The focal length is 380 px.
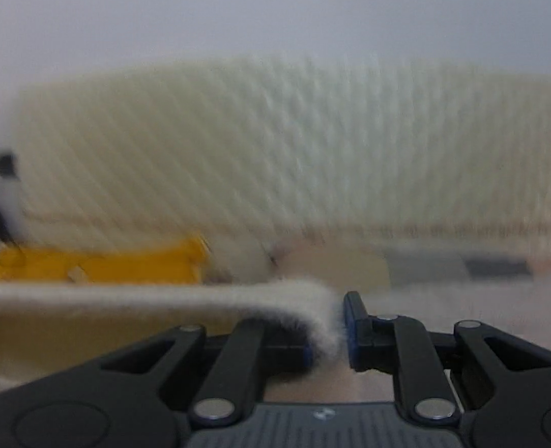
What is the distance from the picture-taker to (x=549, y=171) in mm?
714

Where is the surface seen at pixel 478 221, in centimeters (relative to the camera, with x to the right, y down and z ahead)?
(45.8, -0.4, 77.1)

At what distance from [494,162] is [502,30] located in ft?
1.147

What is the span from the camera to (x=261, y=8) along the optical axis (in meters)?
0.793

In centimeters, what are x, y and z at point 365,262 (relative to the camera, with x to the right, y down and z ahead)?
(17.7, 7.7, 73.4)

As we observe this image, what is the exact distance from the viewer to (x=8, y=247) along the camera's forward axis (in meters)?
0.848

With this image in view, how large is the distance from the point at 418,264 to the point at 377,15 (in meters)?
0.578

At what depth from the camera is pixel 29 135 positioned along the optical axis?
2.852 feet

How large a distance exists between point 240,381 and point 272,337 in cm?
2.8

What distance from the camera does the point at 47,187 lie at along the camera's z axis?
2.929 feet

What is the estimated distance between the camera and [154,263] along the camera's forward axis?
796 mm

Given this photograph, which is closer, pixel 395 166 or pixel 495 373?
pixel 495 373

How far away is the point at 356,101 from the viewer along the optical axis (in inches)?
29.74

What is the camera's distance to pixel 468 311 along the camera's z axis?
53.9 cm

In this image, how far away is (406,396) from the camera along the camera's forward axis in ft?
0.193

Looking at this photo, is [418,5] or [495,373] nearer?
[495,373]

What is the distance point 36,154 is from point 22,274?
33.3cm

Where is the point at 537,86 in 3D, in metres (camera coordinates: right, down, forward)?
(0.595, -0.320, 0.677)

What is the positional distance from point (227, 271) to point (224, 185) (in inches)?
7.86

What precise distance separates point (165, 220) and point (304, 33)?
0.540 meters
